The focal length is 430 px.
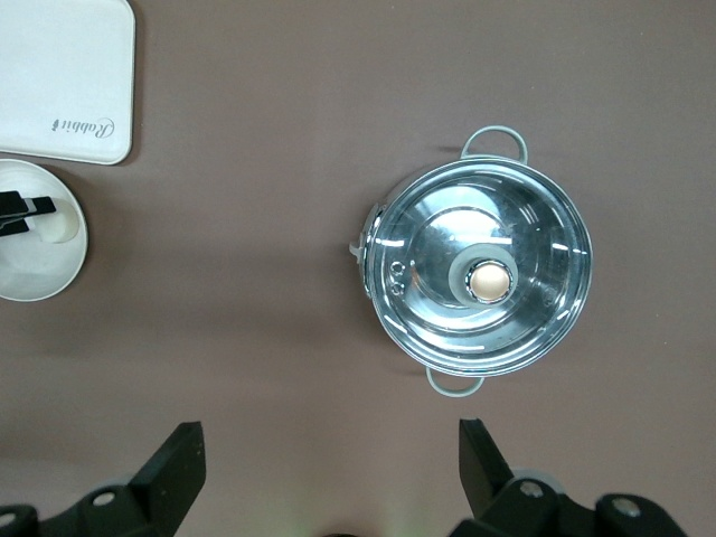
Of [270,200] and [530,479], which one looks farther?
[270,200]

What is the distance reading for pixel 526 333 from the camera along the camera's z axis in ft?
1.678

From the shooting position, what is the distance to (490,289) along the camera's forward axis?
1.379ft

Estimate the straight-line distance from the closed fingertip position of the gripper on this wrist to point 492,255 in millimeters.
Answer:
311

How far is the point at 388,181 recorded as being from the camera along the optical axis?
0.588 m

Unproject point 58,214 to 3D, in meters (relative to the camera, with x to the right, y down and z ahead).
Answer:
(-0.429, -0.080, 0.609)

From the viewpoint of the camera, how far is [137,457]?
67.3cm

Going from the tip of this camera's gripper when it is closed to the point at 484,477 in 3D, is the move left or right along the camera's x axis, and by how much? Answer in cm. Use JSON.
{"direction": "right", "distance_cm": 4.4}

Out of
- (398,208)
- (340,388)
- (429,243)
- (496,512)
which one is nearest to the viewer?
(496,512)

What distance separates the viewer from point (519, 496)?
101 millimetres

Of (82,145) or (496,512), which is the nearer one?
(496,512)

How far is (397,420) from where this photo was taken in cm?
64.3

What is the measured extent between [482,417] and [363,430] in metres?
0.178

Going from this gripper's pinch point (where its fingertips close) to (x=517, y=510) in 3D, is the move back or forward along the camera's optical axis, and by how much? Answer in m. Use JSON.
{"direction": "back", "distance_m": 0.067}

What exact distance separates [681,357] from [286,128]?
637 millimetres

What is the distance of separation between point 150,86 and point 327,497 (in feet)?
2.134

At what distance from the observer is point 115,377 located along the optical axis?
2.144 feet

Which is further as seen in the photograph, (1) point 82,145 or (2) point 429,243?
(1) point 82,145

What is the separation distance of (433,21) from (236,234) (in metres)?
0.384

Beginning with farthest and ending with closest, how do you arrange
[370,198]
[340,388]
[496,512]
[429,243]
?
[340,388], [370,198], [429,243], [496,512]

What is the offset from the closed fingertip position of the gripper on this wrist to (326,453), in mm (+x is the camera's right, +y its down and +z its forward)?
(-42, 219, 493)

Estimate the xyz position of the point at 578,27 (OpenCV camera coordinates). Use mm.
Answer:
(277, -309, 544)

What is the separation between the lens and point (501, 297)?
421mm

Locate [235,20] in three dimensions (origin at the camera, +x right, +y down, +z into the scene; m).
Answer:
(-0.164, -0.327, 0.562)

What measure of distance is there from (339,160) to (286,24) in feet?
0.613

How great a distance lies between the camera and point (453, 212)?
544mm

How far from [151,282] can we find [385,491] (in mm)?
472
